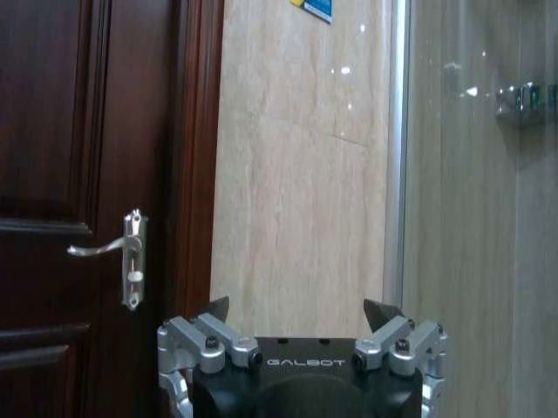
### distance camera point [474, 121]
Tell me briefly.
Along the camera's viewing axis, point [474, 121] is 102.1 cm out.

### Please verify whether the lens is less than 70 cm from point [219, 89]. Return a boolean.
True

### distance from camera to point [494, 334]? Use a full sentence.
Seen from the camera, point [494, 334] lies at a depth of 106.2 cm.

